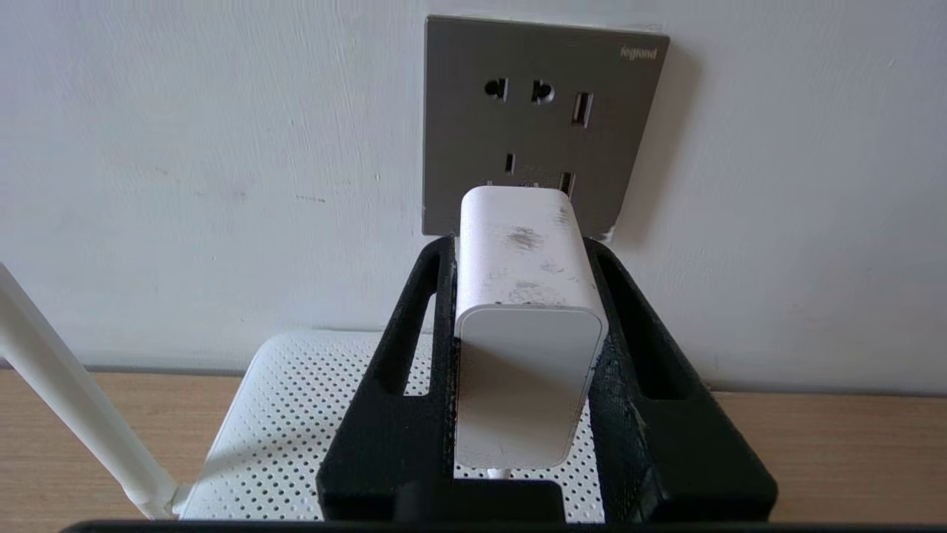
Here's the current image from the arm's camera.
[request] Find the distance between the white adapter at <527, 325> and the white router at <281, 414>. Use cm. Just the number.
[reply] 17.6
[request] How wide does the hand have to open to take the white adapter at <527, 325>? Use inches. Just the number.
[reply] 1.1
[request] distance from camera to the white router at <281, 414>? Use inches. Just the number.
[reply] 8.7
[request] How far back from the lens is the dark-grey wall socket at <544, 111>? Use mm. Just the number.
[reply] 176
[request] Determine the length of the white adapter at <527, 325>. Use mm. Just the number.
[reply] 67
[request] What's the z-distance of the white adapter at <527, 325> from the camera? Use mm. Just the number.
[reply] 85
